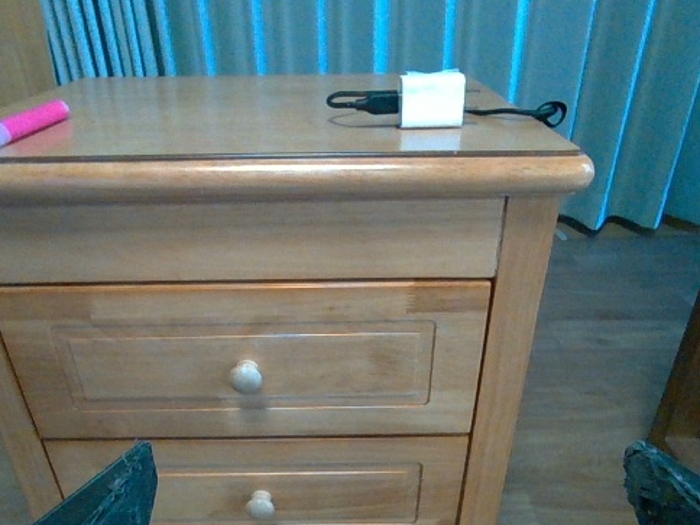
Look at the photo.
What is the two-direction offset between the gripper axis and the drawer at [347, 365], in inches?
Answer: right: 0.1 inches; down: 7.2 inches
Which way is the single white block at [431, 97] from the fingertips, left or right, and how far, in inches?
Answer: right: 2.5 inches
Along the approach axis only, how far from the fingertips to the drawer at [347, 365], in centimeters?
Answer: approximately 30.4 centimeters
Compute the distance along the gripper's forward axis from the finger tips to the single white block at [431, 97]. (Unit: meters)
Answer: approximately 0.373 meters
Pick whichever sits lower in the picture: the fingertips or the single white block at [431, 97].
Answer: the fingertips
